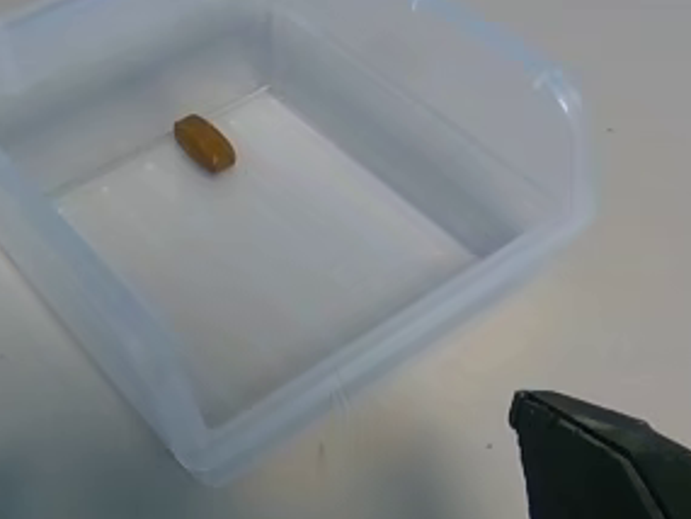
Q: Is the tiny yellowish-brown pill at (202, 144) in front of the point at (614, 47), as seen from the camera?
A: yes
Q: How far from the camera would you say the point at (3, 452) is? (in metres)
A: ~0.184 metres
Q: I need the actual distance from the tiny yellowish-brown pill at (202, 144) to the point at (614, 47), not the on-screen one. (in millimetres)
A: ~120 millimetres
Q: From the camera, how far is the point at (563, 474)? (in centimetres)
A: ~11.5 centimetres
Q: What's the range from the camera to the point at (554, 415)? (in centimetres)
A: ~11.9 centimetres
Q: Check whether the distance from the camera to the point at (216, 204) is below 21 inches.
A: yes
